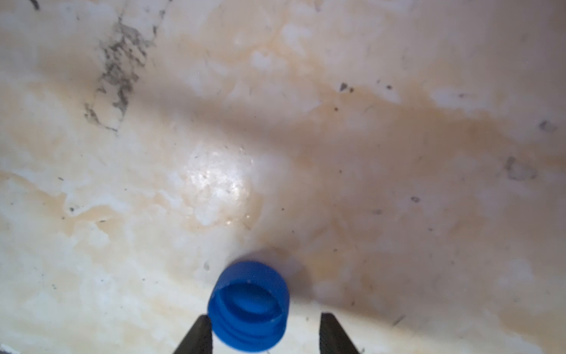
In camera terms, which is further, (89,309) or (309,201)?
(89,309)

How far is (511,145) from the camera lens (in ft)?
0.275

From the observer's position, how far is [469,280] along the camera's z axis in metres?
0.099

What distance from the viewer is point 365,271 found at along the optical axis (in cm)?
10.2

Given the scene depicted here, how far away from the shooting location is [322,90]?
0.084 m

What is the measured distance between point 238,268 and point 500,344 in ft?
0.352

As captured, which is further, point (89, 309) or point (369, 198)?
point (89, 309)

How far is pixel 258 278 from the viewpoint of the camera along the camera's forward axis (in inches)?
3.86

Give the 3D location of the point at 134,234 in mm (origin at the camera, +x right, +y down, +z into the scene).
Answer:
(-65, 24, 107)

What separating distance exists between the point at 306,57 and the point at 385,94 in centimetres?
2.6

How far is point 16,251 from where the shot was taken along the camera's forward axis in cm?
11.7

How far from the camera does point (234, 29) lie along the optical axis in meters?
0.081

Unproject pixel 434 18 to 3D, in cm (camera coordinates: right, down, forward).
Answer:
(4.1, -4.1, 7.6)

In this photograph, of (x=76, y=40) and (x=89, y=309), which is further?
(x=89, y=309)

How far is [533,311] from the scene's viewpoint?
100 millimetres

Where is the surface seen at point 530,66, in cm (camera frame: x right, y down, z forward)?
(6.8, -2.8, 7.7)

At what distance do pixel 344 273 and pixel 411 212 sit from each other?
1.31 inches

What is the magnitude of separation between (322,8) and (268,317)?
10.4 centimetres

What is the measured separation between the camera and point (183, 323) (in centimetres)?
12.0

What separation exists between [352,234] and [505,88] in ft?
0.198

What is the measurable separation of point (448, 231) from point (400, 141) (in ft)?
0.116
